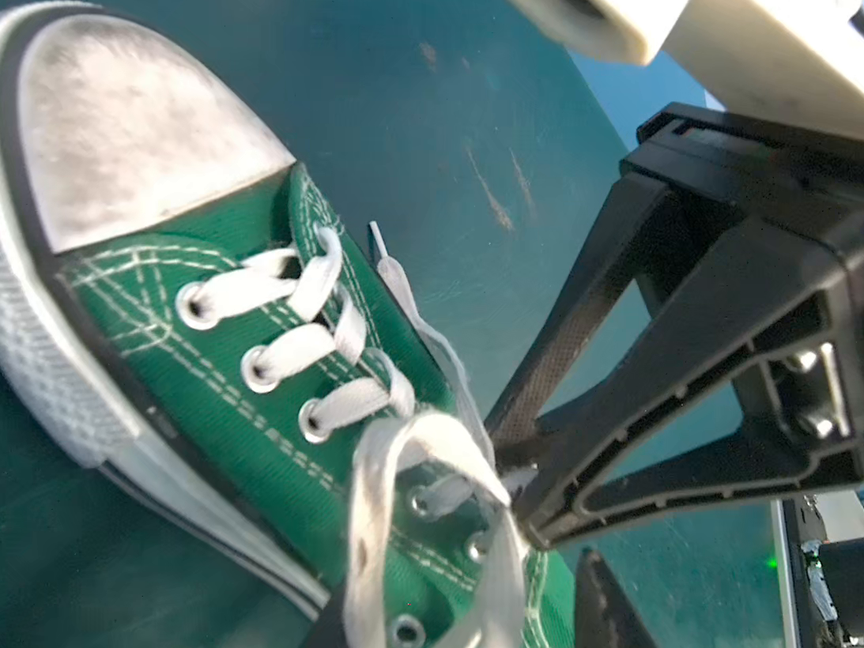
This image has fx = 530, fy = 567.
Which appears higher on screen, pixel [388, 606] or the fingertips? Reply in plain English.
The fingertips are higher in the photo.
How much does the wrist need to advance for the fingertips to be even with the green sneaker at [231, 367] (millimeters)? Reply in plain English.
The along-axis distance from the fingertips to the green sneaker at [231, 367] works out to 27 mm.
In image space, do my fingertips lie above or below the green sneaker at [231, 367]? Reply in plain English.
The fingertips appear below the green sneaker at [231, 367] in the picture.
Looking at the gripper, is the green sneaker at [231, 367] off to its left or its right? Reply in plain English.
The lateral correction needed for the green sneaker at [231, 367] is to the left.
